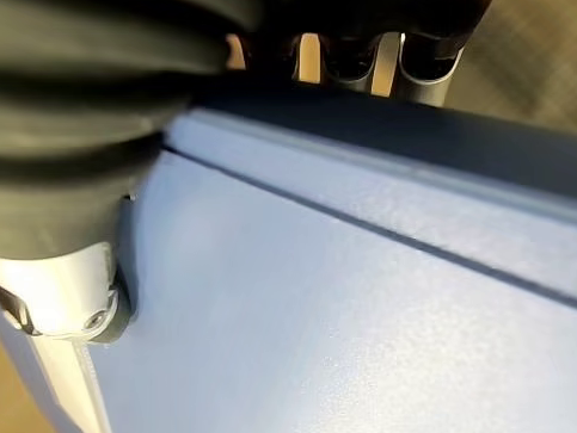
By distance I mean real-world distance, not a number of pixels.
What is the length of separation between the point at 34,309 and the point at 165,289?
0.099 ft

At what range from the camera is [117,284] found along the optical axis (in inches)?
3.72

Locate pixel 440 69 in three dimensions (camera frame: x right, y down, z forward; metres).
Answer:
(0.047, -0.046, 0.123)

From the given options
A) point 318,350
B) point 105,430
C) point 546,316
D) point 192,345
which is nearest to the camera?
point 546,316

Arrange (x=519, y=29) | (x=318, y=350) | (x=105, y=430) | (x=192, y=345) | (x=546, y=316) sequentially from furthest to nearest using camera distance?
(x=519, y=29)
(x=105, y=430)
(x=192, y=345)
(x=318, y=350)
(x=546, y=316)

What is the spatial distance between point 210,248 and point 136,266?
28 millimetres

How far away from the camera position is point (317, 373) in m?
0.07

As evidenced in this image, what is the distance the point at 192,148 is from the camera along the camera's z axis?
0.07 metres

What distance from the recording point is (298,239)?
60 millimetres

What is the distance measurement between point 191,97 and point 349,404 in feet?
0.21

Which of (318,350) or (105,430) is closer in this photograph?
(318,350)

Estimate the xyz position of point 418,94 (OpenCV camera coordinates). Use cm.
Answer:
(4.3, -4.1, 13.0)

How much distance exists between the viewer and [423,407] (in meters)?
0.06

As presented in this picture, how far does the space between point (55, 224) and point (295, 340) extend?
0.05m

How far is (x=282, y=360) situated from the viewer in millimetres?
76

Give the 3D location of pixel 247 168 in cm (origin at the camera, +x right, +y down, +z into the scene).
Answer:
(-0.7, -0.8, 6.1)

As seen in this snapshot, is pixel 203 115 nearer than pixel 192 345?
Yes

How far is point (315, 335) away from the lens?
0.223ft

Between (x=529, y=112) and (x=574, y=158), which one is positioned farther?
(x=529, y=112)

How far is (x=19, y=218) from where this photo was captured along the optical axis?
6.4cm

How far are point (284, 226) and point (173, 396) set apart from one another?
0.08 m

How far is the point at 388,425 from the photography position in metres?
0.07

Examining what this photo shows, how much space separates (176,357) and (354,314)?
59 mm
